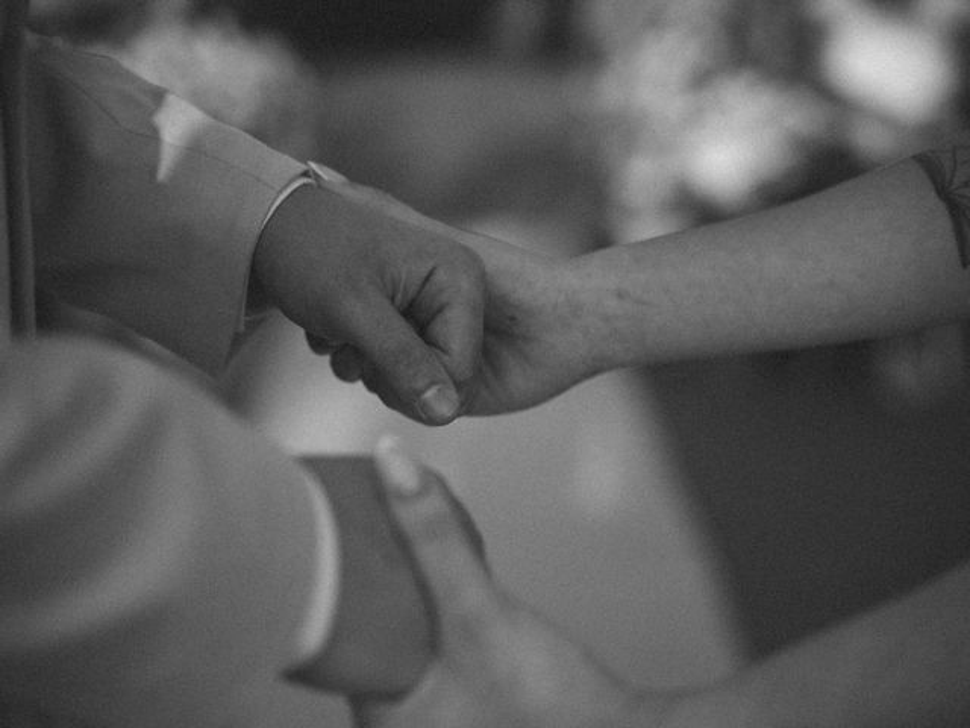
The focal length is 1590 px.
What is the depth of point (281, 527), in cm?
71.7
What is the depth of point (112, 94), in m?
0.948
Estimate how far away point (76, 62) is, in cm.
95.4
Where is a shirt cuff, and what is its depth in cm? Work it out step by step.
Location: (322, 578)
Opposite edges: (312, 657), (319, 484)
Apparent size = √((319 - 312)² + (657 - 484)²) = 173 px
True size ≈ 8.0 cm
Distance = focal length · true size / apparent size = 1590 · 8.0 / 173 = 73.5 cm
